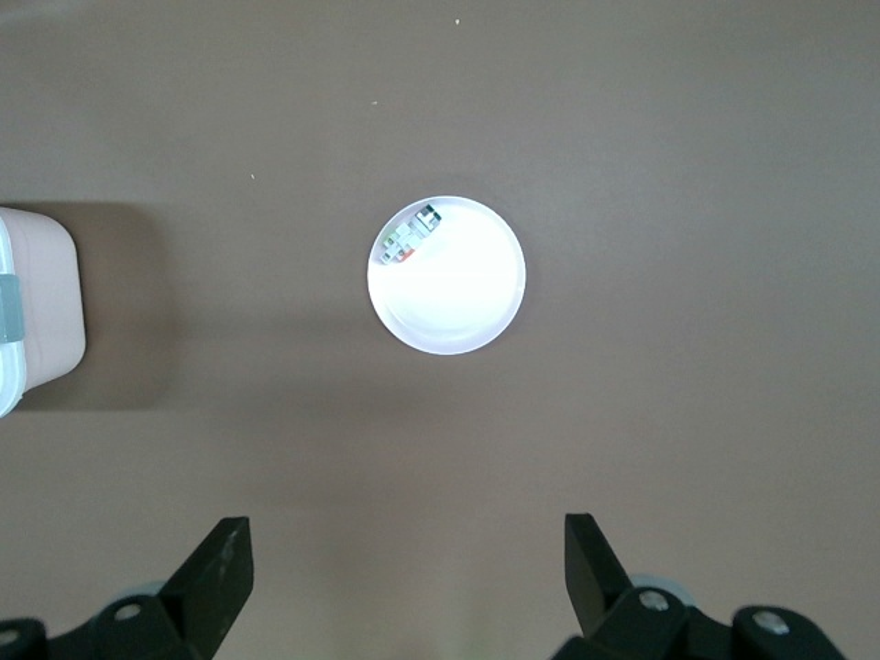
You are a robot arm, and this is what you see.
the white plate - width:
18.5 cm
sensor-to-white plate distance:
64.0 cm
